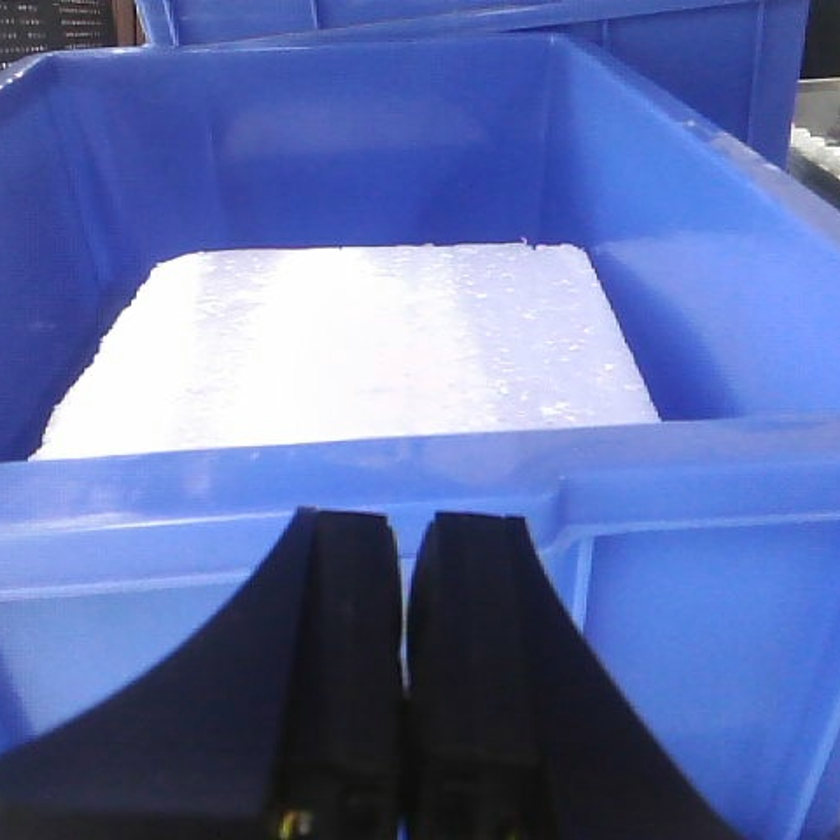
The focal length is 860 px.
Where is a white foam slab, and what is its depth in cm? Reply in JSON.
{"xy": [350, 349], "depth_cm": 39.8}
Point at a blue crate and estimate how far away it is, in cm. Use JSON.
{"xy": [422, 490], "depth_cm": 15.7}
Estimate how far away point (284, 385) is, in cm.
37.1
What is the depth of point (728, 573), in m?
0.193
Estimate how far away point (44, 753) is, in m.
0.067
